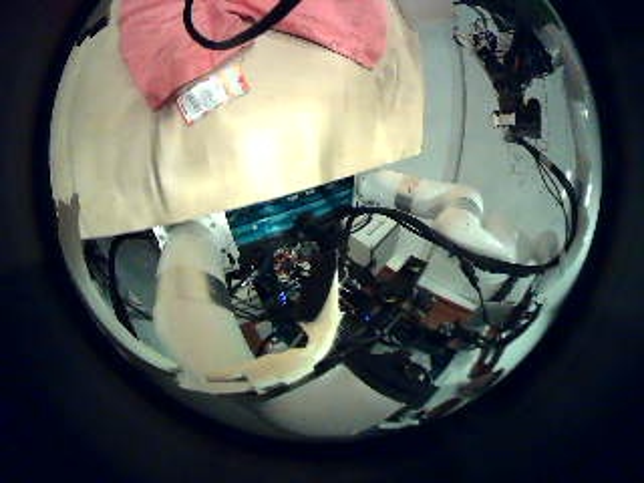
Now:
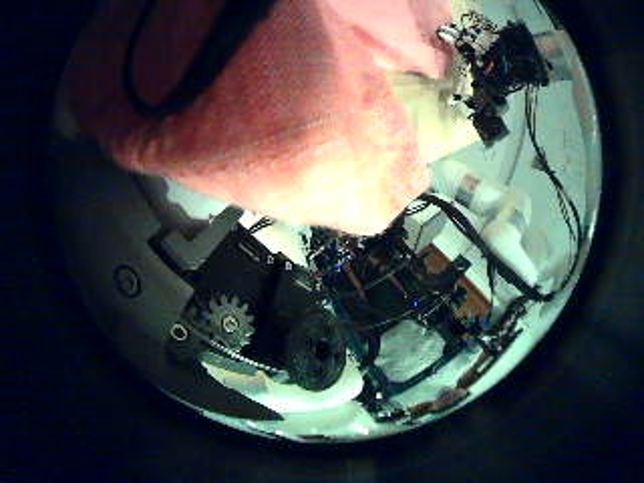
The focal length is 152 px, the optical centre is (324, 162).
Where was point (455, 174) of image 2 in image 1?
[392, 183]
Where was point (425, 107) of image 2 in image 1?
[351, 113]
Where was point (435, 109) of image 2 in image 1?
[362, 116]
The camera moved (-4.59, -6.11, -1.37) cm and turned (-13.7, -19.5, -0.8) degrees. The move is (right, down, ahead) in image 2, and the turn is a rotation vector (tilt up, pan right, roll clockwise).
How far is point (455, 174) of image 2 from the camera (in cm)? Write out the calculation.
Same point in image 1: (392, 183)
Lens distortion: too large to triangulate
Depth ≈ 30.3 cm
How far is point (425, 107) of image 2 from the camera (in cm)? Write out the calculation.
Same point in image 1: (351, 113)
Lens distortion: too large to triangulate
Depth ≈ 25.3 cm
